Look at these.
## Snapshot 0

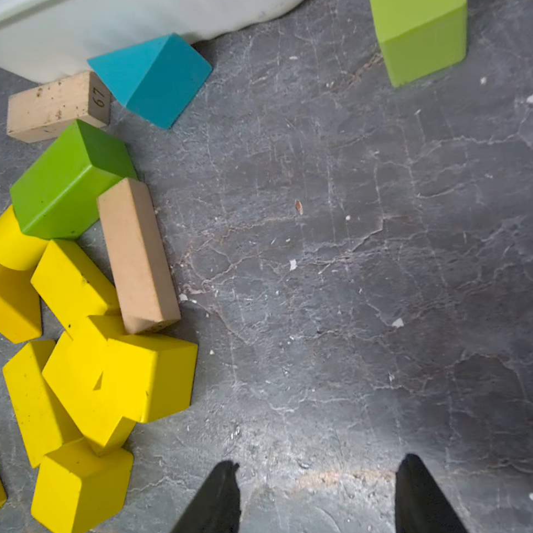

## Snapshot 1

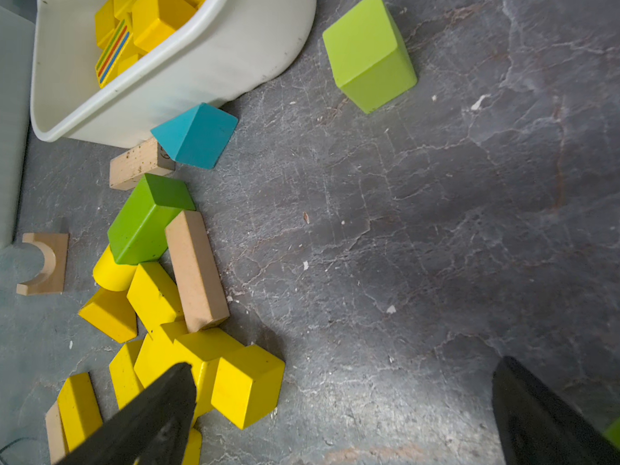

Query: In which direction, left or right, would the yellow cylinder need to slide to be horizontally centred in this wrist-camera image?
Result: Right.
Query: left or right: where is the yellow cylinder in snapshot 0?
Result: Left.
